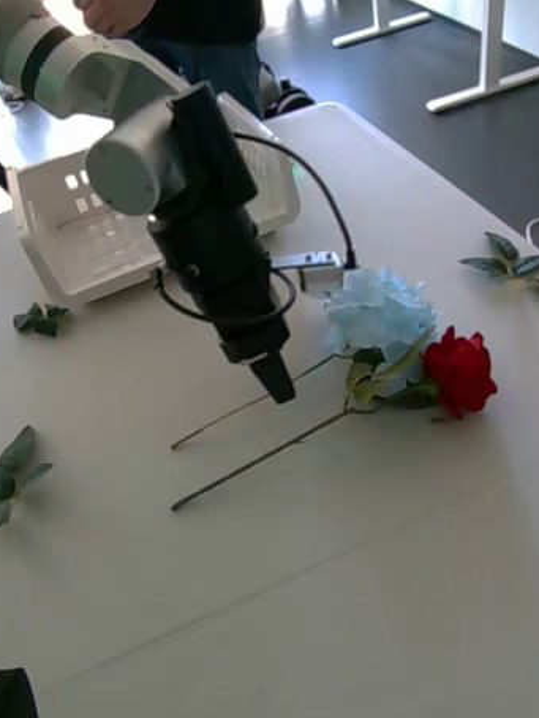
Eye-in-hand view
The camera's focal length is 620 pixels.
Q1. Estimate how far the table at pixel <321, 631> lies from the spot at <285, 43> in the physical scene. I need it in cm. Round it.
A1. Just about 390 cm.

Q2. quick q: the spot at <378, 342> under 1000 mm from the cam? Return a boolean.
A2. true

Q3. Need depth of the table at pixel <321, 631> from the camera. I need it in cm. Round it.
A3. I'd say 49 cm.

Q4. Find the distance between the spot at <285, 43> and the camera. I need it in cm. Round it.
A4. Somewhere near 377 cm.

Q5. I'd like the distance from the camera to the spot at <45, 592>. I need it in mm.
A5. Maybe 563 mm.

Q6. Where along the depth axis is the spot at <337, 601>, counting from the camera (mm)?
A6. Estimated at 504 mm.

